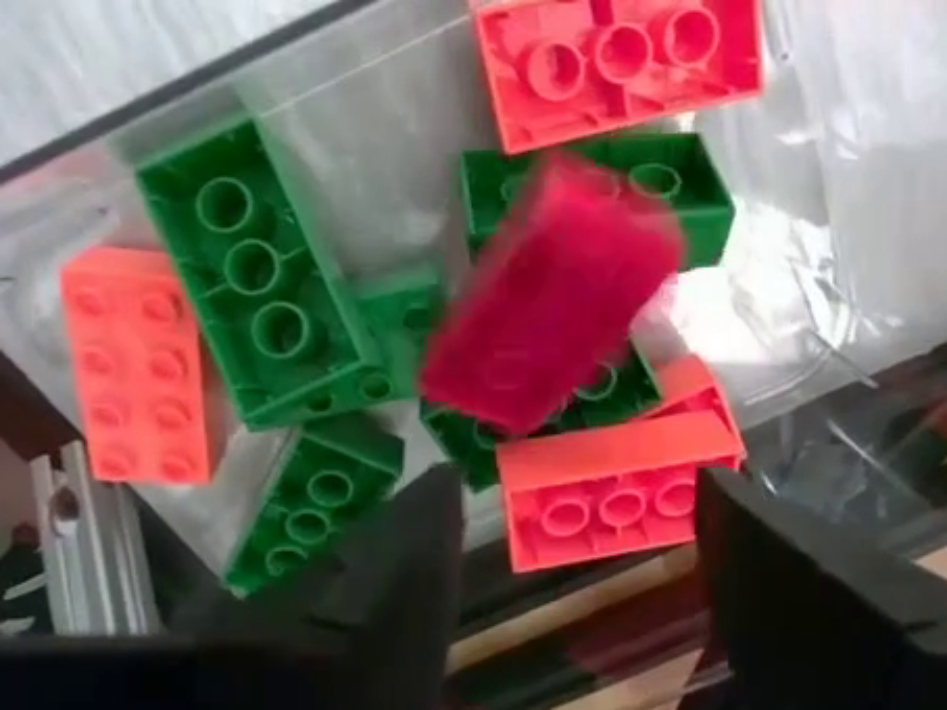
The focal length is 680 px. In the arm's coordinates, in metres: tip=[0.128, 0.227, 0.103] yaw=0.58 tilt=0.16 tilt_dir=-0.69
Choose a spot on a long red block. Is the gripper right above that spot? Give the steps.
Long red block: at (549, 295)
Where the gripper would land: (546, 259)
Offset right in the picture ≈ -0.004 m
Offset up in the picture ≈ 0.021 m, ignoring height (the point only appears below the landing spot because of the viewpoint)
Picture right, in the arm's axes = (cos(yaw), sin(yaw)) = (cos(0.58), sin(0.58)) = (0.836, 0.548)
Picture up, in the arm's axes = (-sin(yaw), cos(yaw)) = (-0.548, 0.836)
Move = offset right × picture right + offset up × picture up = -0.004 × (0.836, 0.548) + 0.021 × (-0.548, 0.836) = (-0.015, 0.015) m
Target = tip + move = (0.128, 0.227) + (-0.015, 0.015) = (0.113, 0.242) m
Length of the move = √((-0.015)² + 0.015²) = 0.021 m
Lined up (within 0.02 m)? 0.021 ≥ 0.02, so no
